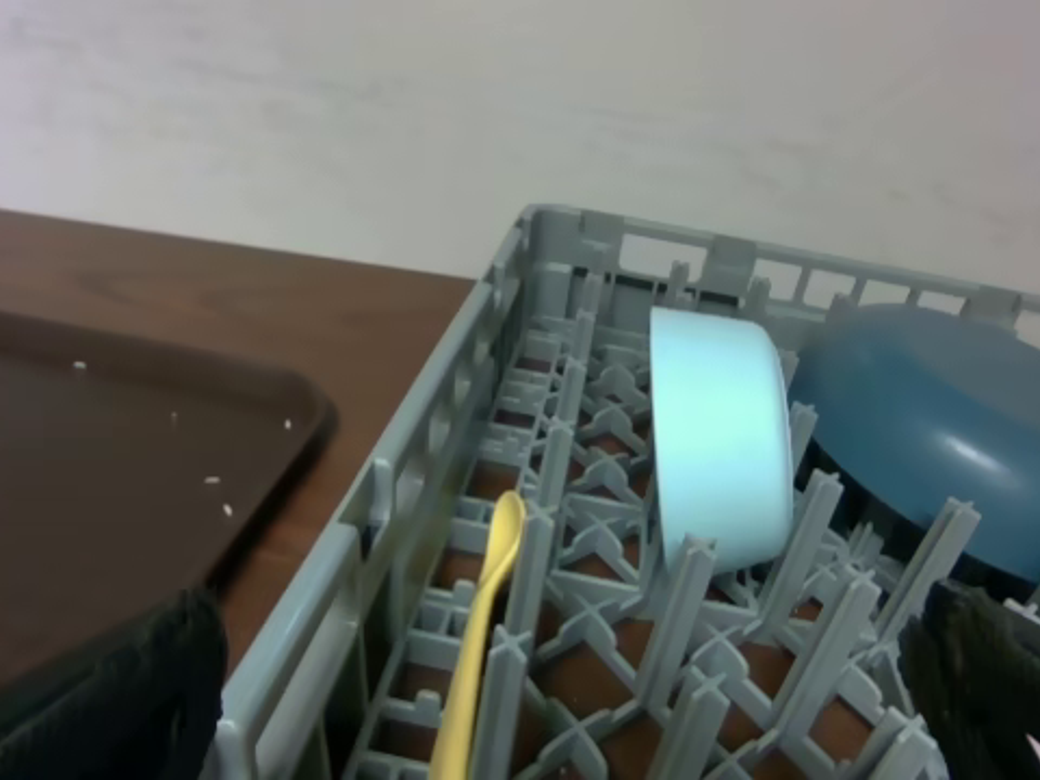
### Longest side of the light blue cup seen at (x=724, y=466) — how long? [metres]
0.098 metres

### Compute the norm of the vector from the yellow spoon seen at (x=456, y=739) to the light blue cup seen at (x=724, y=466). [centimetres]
12.8 centimetres

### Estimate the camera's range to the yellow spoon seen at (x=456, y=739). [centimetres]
22.5 centimetres

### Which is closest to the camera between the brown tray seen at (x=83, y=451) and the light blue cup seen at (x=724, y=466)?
The light blue cup

